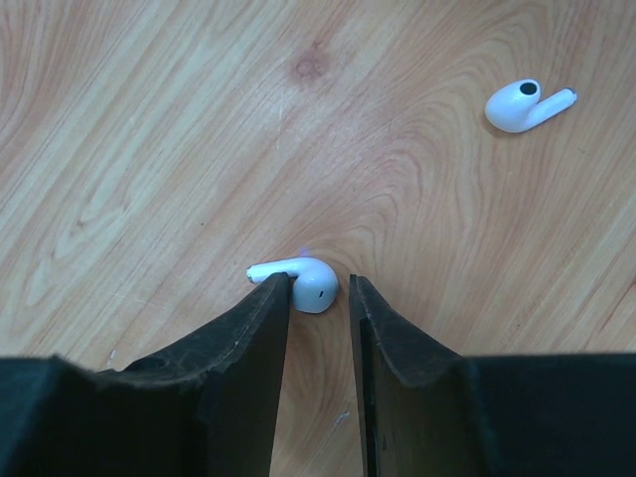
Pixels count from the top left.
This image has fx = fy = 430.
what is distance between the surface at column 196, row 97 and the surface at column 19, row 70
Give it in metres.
0.067 m
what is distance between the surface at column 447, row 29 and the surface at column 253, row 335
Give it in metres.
0.125 m
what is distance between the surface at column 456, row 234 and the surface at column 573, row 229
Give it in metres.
0.042 m
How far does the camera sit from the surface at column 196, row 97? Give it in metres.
0.155 m
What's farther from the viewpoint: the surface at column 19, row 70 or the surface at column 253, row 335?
The surface at column 19, row 70
